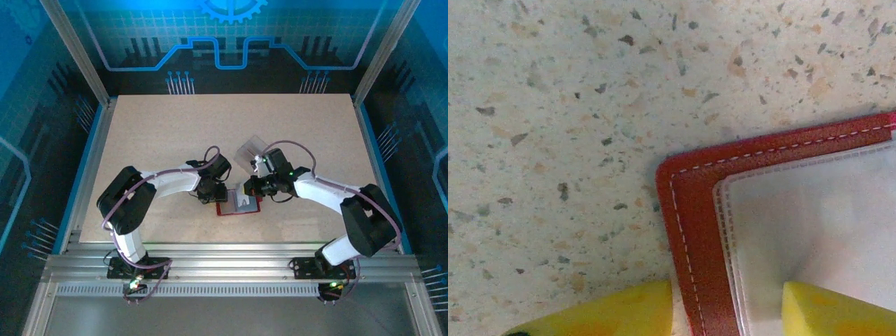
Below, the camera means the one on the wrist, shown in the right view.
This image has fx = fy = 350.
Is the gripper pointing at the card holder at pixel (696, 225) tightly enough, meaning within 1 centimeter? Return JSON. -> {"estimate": false}
